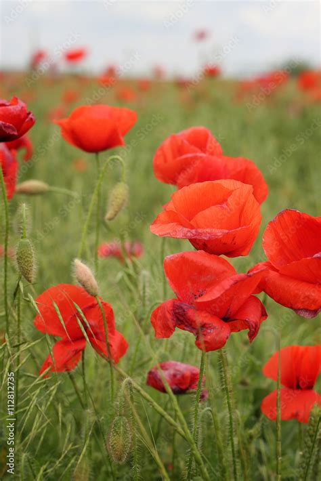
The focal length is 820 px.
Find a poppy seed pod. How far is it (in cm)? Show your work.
Pixel: (119, 440)
Opposite edges: (118, 463), (121, 415)
Apparent size = sqrt((121 - 118)^2 + (463 - 415)^2) = 48 px
Physical size ≈ 2.4 cm
Distance = focal length * physical size / apparent size = 820 * 2.4 / 48 = 41.0 cm
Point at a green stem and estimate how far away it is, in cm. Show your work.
Pixel: (18, 345)
Opposite edges: (17, 410), (18, 281)
Apparent size = sqrt((18 - 17)^2 + (410 - 281)^2) = 129 px
Physical size ≈ 7.0 cm
Distance = focal length * physical size / apparent size = 820 * 7.0 / 129 = 44.5 cm
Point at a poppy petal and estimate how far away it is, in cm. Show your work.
Pixel: (194, 273)
Opposite edges: (167, 278), (232, 267)
Apparent size = sqrt((232 - 167)^2 + (278 - 267)^2) = 66 px
Physical size ≈ 3.1 cm
Distance = focal length * physical size / apparent size = 820 * 3.1 / 66 = 38.5 cm
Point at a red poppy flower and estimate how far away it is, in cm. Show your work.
Pixel: (208, 299)
Opposite edges: (169, 284), (265, 313)
Apparent size = sqrt((265 - 169)^2 + (313 - 284)^2) = 100 px
Physical size ≈ 4.7 cm
Distance = focal length * physical size / apparent size = 820 * 4.7 / 100 = 38.5 cm
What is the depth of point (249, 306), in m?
0.384
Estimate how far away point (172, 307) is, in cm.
38.1
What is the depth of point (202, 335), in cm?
37.1
